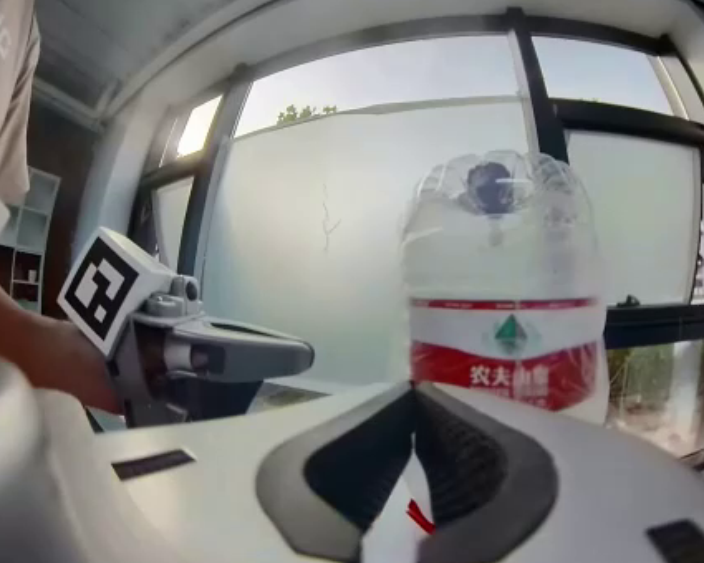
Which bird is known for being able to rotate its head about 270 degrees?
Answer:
The owl can turn its head about 270 degrees.
Relative to the camera, is the jug at (502,290) farther off than the surface at (635,363)? True or false?
Answer:
false
Looking at this photo, what's the depth of the surface at (376,103)?
Answer:
The depth of the surface at (376,103) is 99.1 cm.
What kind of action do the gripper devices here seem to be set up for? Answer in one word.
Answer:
Grasping
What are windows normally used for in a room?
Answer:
They let in daylight and can often be opened for fresh air.
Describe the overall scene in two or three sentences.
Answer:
A large clear plastic container with a red and white label stands in front of dark-framed windows with frosted panes. Dark gripper fingers are in the foreground, and on the left a person's arm is next to another gripper-like device carrying a black and white square marker. Some shelving is visible at the far left.
